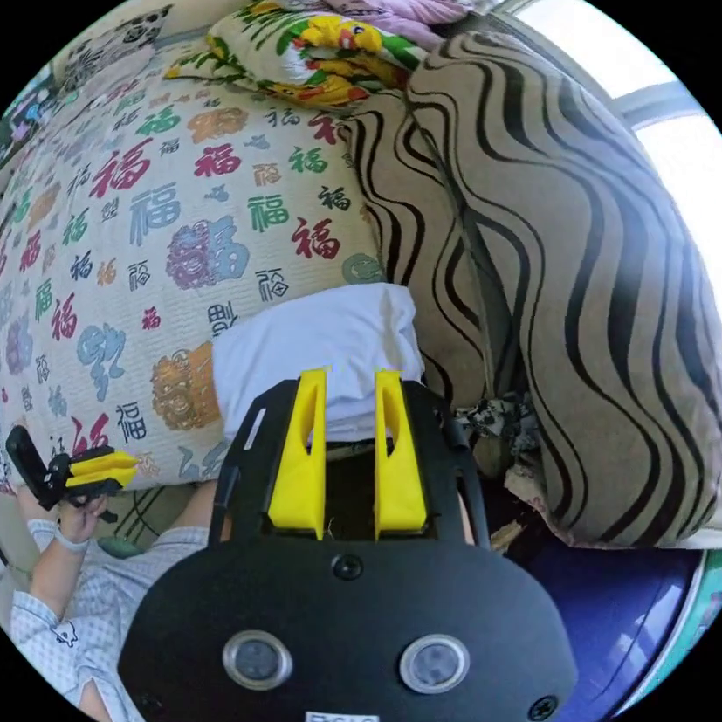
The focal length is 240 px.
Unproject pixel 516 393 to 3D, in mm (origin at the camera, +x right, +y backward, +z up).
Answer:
(245, -339, -47)

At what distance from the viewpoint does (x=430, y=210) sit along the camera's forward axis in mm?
350

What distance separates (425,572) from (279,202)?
54.5cm

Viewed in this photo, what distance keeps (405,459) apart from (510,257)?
0.297 metres

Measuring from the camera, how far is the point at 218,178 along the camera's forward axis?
1.206ft

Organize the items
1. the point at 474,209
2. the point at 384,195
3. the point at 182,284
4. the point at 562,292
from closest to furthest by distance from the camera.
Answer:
the point at 562,292 → the point at 474,209 → the point at 182,284 → the point at 384,195

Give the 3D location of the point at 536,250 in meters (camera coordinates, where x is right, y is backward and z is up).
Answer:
(0.195, -0.218, 0.126)

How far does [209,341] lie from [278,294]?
0.474ft

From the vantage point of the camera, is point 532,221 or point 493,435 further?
point 493,435

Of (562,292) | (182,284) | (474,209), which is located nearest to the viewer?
(562,292)

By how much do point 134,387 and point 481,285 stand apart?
1.957ft

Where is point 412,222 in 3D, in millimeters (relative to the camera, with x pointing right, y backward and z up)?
(88, -375, 235)

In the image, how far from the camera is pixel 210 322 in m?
0.366

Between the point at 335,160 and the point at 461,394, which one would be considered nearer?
the point at 461,394

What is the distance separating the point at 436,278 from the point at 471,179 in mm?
160

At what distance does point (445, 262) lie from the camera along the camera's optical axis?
352 mm

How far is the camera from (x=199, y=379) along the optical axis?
356mm

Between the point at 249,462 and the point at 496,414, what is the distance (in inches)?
13.55

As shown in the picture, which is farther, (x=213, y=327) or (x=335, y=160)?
(x=335, y=160)

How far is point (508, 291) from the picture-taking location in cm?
27.3

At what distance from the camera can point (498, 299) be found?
0.330 metres

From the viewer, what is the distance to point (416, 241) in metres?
0.379

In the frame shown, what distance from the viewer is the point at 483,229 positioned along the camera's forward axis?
0.949ft
